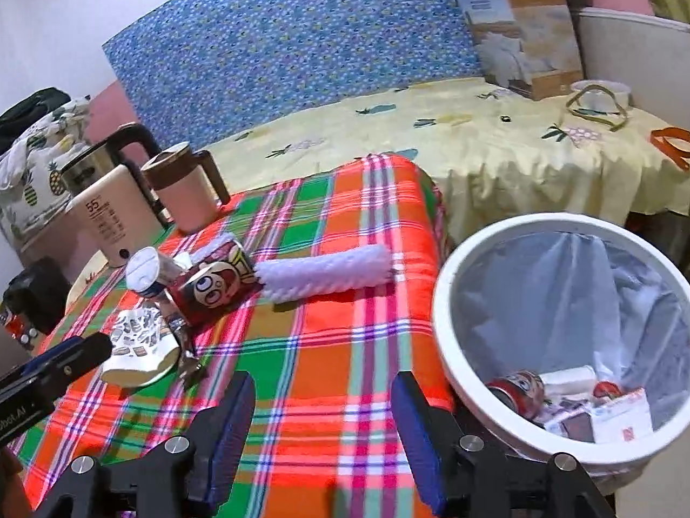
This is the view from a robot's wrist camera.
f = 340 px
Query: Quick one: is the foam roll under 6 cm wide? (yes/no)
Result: yes
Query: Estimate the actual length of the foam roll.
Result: about 8.9 cm
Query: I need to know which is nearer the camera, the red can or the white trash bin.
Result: the white trash bin
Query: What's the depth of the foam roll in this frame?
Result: about 20.8 cm
